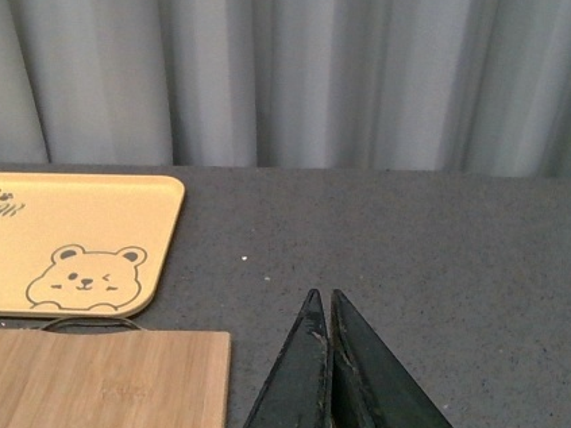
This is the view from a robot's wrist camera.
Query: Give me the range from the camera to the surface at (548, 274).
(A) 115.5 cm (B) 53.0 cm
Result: B
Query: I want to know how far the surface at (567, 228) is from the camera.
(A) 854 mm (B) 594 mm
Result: B
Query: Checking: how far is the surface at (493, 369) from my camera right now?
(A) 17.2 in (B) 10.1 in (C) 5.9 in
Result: A
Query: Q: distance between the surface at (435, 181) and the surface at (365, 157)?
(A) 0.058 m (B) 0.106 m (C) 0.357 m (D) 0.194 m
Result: B
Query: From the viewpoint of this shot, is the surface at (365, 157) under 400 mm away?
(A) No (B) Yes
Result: A
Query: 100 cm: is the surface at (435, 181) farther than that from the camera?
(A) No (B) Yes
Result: A
